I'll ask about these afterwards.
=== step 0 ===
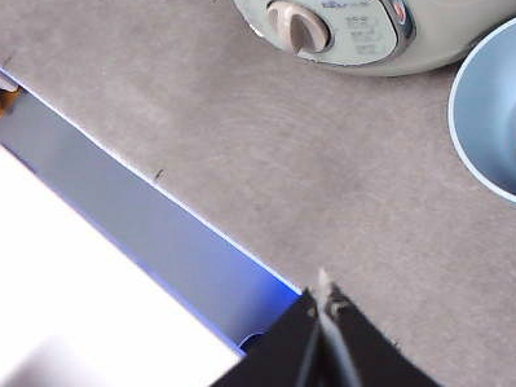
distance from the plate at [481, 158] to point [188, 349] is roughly 8.8in
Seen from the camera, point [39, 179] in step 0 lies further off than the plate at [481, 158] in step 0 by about 7.2in.
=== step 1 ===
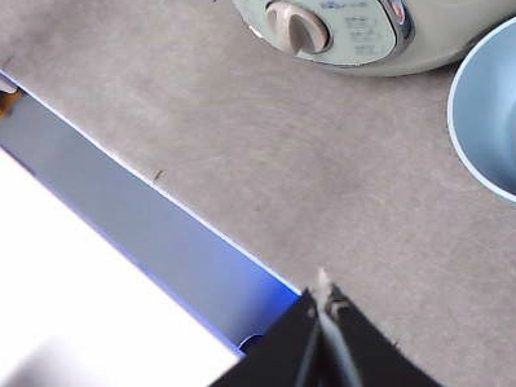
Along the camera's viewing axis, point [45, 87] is 20.9in out.
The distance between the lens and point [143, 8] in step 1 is 20.5in.
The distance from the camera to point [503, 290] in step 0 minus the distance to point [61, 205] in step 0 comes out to -6.4in.
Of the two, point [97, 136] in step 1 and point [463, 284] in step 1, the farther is point [97, 136] in step 1.
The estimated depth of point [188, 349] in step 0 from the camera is 15.4in.
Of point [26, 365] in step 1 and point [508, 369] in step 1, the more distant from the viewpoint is point [26, 365] in step 1.
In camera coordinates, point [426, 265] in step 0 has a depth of 13.4in.
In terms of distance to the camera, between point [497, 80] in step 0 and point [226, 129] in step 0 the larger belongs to point [226, 129] in step 0.
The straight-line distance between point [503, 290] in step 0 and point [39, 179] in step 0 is 14.6in.
